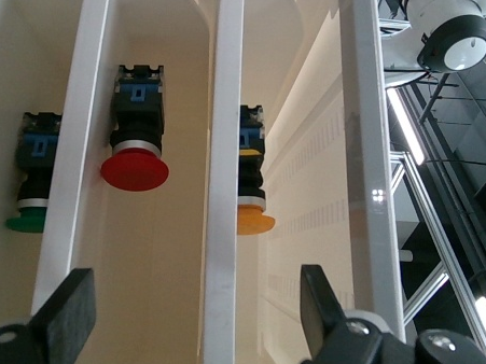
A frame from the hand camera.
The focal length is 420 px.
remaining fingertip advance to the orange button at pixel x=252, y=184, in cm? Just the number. 8.9
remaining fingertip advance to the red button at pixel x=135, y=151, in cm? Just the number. 7.8
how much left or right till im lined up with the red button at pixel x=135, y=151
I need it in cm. left 4.1
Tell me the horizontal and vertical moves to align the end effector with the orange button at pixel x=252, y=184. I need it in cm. right 2.7 / up 1.8
